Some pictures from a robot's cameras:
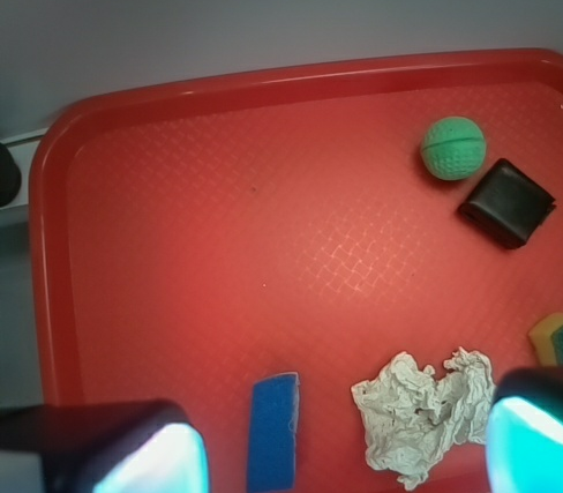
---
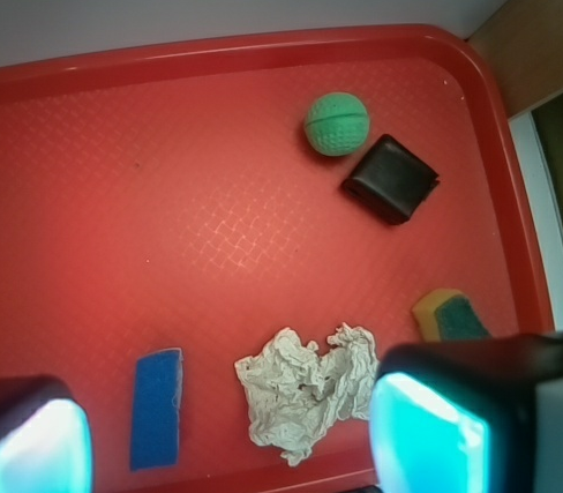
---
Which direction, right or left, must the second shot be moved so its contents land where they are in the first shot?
Right
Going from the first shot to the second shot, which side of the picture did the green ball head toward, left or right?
Left
